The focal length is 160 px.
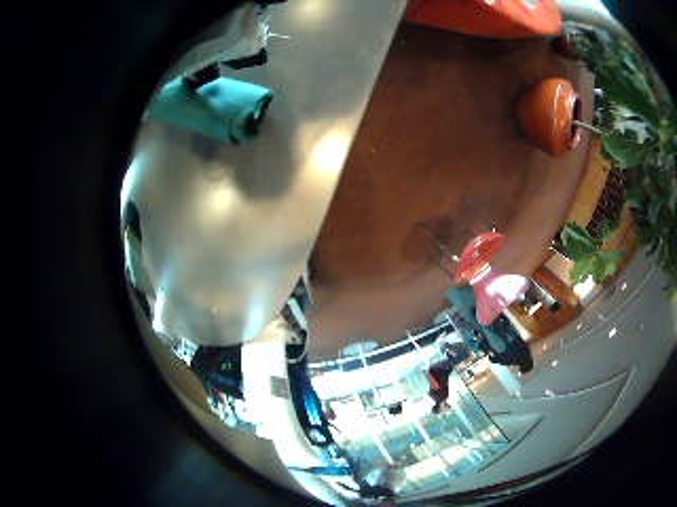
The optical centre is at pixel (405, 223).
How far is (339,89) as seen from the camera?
2.78 inches

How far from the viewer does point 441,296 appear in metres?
2.17

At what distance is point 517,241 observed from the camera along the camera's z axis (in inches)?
95.37

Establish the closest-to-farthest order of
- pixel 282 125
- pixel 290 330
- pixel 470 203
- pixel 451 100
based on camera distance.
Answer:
pixel 282 125, pixel 290 330, pixel 451 100, pixel 470 203

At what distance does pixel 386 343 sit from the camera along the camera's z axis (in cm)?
245.3

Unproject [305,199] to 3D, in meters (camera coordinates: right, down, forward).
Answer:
(-0.069, -0.016, 0.096)

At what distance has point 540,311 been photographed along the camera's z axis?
4.72 m

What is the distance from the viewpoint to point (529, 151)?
4.377 feet

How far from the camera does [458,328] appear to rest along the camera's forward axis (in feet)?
8.16

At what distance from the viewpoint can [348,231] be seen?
1.00 m

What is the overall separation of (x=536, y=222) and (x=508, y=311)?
14.721 ft

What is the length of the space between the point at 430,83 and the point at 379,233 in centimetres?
100.8

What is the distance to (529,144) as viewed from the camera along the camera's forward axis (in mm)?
1284

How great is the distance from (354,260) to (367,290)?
42.4cm

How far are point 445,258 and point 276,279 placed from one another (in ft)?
5.45

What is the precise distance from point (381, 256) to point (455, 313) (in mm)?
2456

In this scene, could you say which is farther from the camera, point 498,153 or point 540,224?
point 540,224

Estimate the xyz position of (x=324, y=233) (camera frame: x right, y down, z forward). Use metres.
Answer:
(-0.519, 0.064, 0.938)

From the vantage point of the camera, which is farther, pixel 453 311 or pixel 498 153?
pixel 453 311

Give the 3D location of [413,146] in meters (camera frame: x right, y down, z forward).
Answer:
(0.042, -0.454, 0.882)

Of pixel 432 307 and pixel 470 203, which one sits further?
pixel 432 307

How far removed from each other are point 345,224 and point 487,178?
1.21m

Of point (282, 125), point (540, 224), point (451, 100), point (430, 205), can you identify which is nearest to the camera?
point (282, 125)
